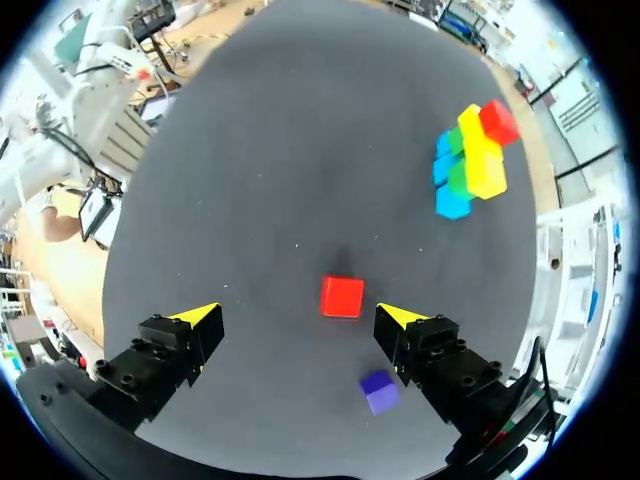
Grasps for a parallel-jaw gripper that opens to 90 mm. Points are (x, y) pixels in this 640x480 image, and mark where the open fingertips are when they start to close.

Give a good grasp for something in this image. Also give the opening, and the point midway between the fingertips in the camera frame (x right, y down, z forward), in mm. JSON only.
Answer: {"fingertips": [[309, 291], [366, 294]], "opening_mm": 51, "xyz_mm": [27, 52, 179]}

